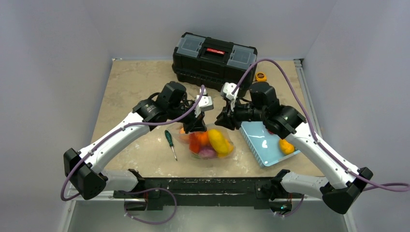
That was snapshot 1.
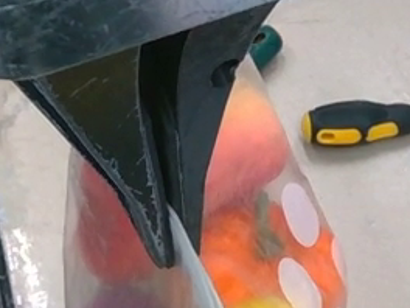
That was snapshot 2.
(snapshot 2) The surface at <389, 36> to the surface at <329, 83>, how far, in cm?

5.8 centimeters

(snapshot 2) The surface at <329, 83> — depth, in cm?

48.0 centimeters

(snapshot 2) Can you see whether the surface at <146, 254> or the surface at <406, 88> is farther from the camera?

The surface at <406, 88>

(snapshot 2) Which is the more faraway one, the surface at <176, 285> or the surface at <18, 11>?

The surface at <176, 285>

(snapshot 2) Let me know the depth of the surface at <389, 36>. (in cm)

48.9 centimeters

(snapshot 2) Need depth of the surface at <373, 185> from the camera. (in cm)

44.6 centimeters

